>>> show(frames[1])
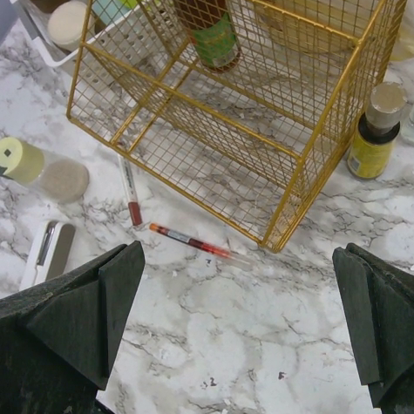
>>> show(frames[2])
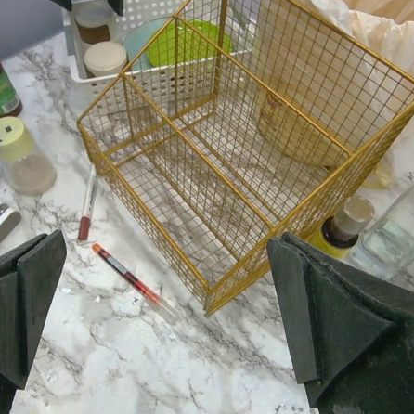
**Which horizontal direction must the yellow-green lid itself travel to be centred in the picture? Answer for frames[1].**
Right

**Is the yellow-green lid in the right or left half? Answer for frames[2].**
Left

